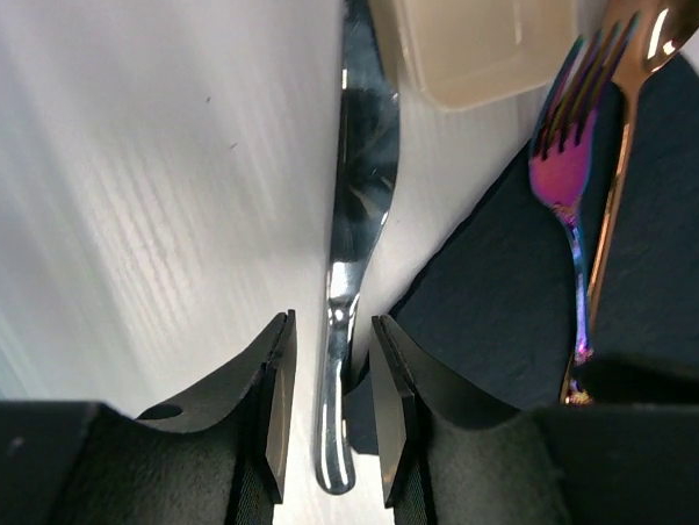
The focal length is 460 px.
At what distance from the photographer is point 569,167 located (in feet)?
0.555

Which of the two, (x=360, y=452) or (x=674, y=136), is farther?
(x=360, y=452)

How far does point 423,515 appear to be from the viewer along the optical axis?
68 millimetres

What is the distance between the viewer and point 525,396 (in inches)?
8.76

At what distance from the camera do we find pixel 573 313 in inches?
7.99

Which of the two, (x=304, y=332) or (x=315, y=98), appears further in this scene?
(x=304, y=332)

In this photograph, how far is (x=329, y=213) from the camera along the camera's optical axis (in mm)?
169

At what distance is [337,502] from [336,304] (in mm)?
122

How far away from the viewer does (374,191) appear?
0.166 meters

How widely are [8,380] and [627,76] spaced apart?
0.257m

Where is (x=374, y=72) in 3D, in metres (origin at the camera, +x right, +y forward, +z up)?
(0.008, 0.149, 0.061)

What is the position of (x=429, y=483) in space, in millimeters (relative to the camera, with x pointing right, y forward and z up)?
(11, 63, -31)

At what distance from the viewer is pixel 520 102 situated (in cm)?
16.1

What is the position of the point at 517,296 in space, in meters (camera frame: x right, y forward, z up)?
(0.072, 0.195, -0.015)

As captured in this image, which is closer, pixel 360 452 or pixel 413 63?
pixel 413 63

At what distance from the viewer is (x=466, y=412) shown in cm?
7.4

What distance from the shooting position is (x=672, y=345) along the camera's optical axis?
0.731 ft

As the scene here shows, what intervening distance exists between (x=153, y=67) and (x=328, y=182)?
0.066 metres

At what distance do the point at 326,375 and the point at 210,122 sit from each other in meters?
0.114

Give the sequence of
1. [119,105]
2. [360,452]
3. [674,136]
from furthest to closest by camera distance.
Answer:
[360,452], [674,136], [119,105]

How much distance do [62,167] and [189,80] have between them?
0.170 ft

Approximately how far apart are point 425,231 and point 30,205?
0.140 m

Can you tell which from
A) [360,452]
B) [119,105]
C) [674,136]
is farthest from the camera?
[360,452]
